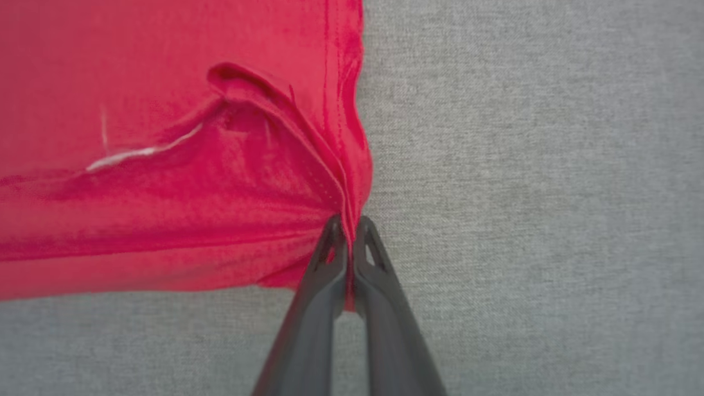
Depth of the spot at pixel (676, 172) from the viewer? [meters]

The spot at pixel (676, 172) sits 0.131 meters from the camera.

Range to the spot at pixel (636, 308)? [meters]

The distance from the camera to the spot at pixel (636, 308) is 0.129 meters.

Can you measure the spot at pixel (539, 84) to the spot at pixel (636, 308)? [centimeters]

The spot at pixel (539, 84) and the spot at pixel (636, 308) are 9.9 centimeters apart.

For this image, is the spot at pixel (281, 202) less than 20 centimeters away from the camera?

Yep

